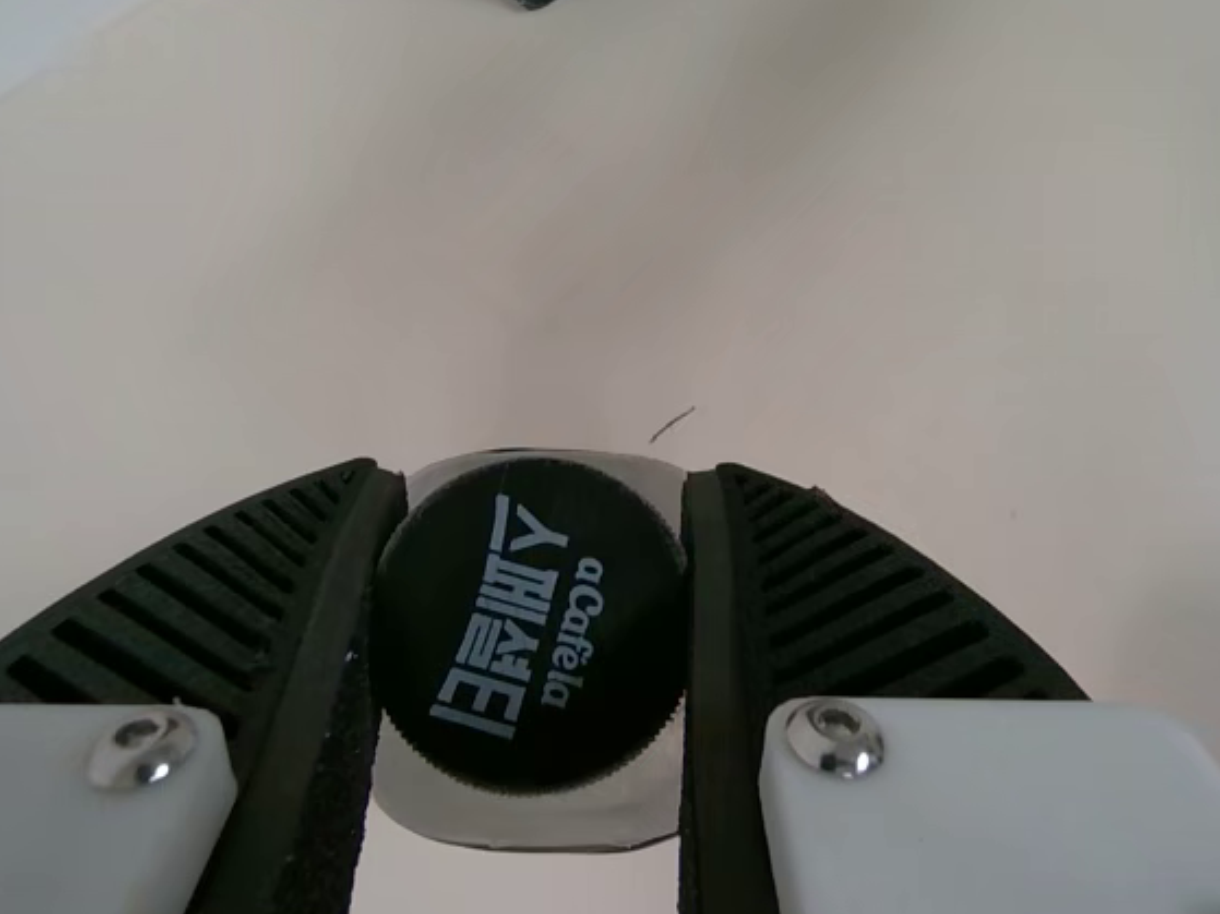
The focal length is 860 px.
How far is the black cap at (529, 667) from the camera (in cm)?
9.8
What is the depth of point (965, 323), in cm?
35.3
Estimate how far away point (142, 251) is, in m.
0.347
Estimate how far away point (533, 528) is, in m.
0.101
